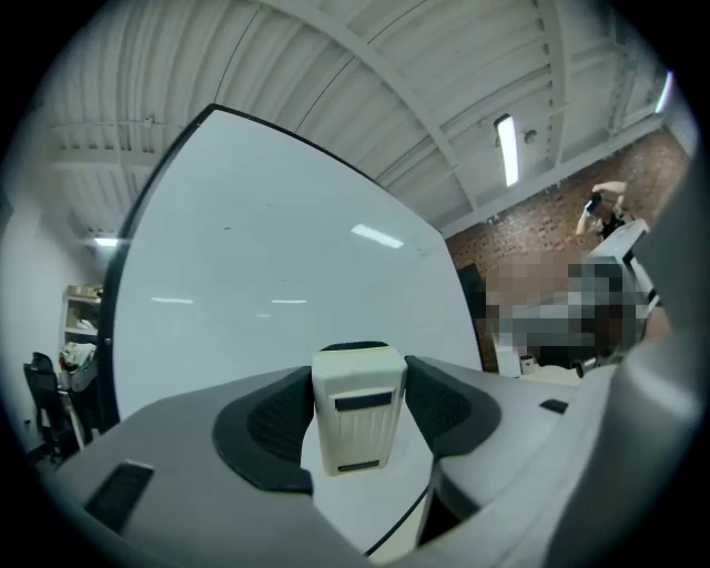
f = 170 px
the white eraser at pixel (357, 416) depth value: 2.9 in
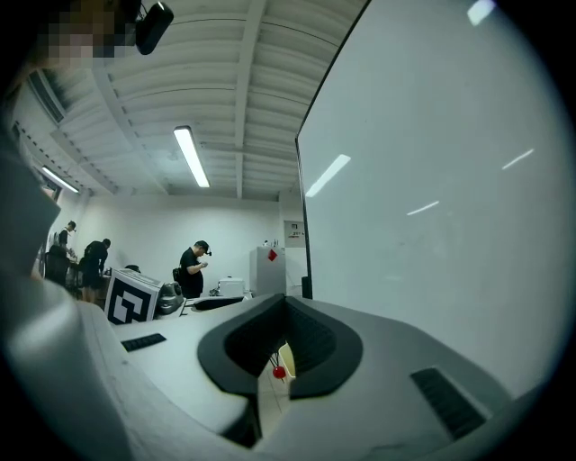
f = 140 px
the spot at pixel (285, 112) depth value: 51.1 in
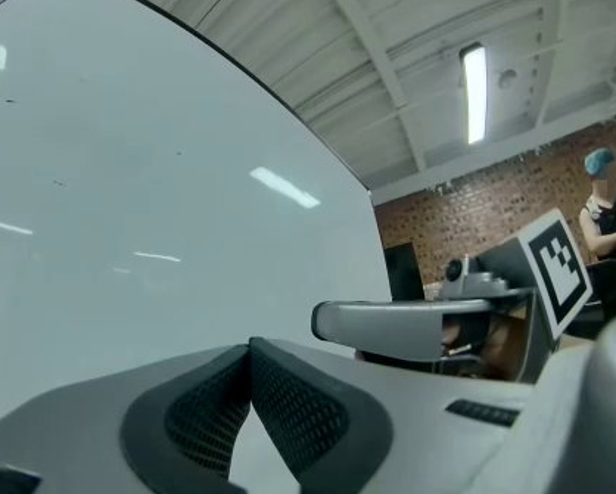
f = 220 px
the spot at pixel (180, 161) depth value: 7.6 in
